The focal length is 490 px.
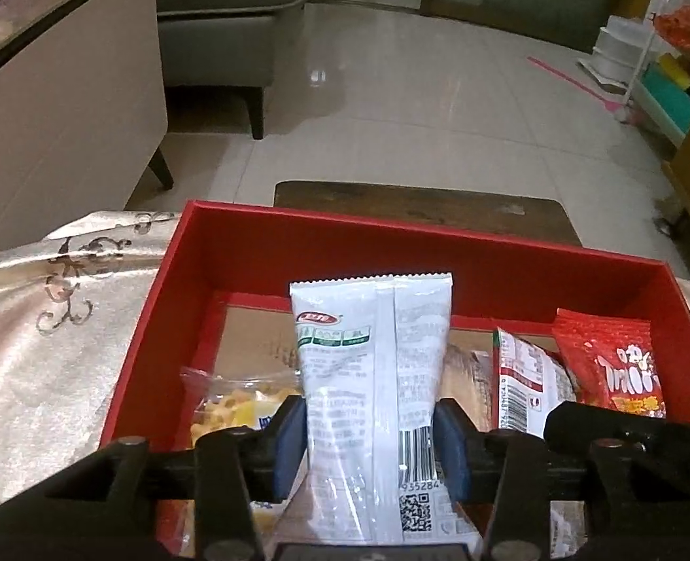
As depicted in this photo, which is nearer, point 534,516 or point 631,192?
point 534,516

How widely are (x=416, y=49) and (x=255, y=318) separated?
1247 millimetres

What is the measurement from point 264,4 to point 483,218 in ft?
1.673

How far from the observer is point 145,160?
636 millimetres

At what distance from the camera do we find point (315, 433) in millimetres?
134

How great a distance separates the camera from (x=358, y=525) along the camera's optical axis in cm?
12.5

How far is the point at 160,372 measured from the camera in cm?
20.2

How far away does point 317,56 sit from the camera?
1.182 metres

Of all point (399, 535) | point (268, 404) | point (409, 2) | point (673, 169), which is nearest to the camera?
point (399, 535)

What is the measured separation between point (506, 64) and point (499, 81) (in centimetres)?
15.6

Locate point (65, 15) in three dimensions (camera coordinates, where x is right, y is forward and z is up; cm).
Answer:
(-26.2, 34.8, 24.6)

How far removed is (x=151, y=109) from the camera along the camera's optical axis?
2.038 ft

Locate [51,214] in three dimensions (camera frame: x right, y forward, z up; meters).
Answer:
(-0.282, 0.404, 0.065)

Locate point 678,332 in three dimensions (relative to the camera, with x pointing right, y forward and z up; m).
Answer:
(0.191, 0.231, -0.028)

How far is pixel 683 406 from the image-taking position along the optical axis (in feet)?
0.708

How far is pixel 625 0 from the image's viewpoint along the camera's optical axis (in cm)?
131.8

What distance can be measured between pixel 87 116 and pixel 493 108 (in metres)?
0.930

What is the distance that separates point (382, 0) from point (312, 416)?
1.834m

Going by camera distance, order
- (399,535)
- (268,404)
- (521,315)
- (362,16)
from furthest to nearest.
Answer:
(362,16) → (521,315) → (268,404) → (399,535)

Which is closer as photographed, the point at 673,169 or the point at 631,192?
the point at 673,169

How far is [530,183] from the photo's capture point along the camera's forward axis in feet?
2.928

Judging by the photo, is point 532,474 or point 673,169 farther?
point 673,169

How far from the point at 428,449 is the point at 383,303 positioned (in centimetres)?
4.6
